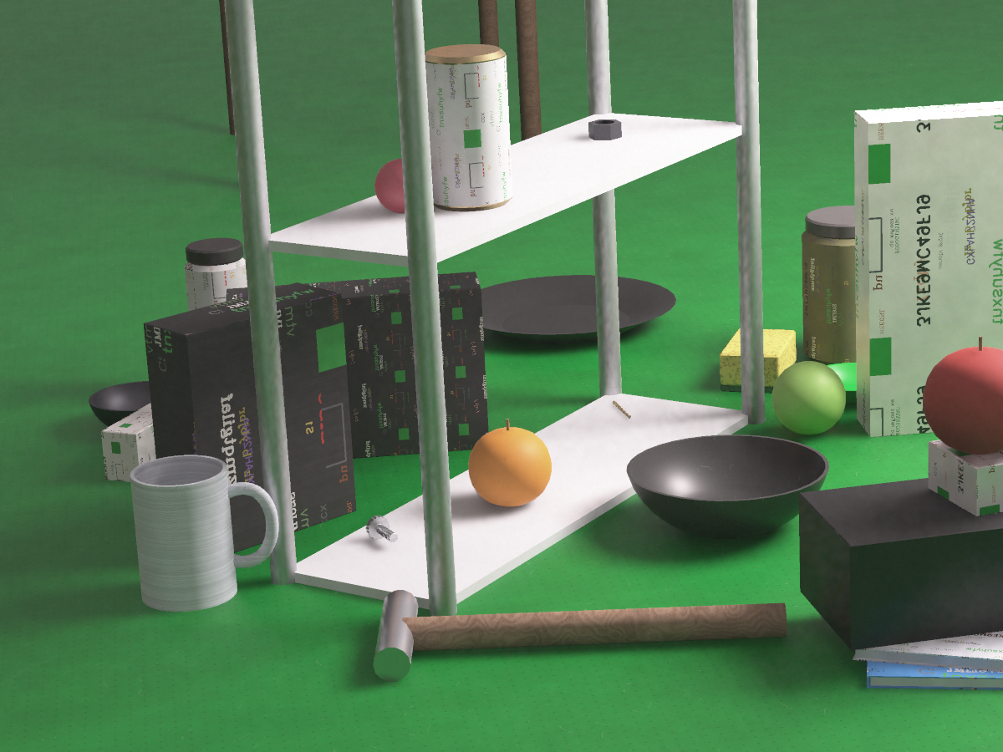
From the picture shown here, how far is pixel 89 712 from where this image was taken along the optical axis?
1.80m

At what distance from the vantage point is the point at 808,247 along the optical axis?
248.0 cm

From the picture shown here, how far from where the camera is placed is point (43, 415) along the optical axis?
8.116 ft

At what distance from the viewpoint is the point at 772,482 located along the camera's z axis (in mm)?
2133

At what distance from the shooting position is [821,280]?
247.5 centimetres

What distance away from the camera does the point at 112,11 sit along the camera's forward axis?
16.429ft

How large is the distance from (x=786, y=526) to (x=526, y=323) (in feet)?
2.18

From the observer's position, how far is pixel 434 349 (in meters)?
1.87

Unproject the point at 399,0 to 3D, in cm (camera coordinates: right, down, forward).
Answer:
(-7.2, -26.5, 179.6)

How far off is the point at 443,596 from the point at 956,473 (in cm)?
39.6

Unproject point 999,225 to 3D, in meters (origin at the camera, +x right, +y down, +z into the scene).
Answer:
(0.438, -0.133, 2.240)

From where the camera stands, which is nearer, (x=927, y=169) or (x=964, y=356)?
(x=964, y=356)

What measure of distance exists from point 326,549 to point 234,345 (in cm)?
18.1

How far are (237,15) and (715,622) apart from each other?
568mm

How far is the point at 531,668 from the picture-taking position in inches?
72.13

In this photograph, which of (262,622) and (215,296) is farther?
(215,296)

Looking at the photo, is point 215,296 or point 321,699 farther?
point 215,296
